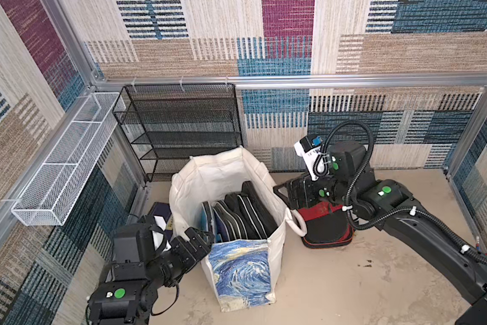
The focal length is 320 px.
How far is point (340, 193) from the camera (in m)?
0.63
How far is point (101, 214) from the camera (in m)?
1.00
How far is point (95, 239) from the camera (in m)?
0.97
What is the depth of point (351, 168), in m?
0.58
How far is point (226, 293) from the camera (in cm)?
84.5
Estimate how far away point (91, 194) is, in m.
0.95
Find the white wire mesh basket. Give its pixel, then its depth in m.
(53, 192), 0.725 m
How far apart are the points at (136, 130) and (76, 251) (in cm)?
44.5
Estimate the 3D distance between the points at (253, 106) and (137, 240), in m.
0.66
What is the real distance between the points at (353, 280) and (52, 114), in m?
0.91
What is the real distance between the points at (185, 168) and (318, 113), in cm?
48.0
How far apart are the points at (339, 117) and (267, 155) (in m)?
0.30
